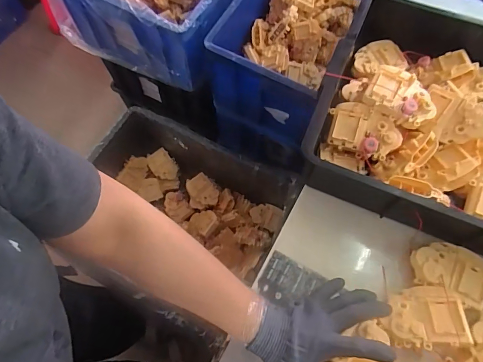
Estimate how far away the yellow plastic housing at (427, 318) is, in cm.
44.4
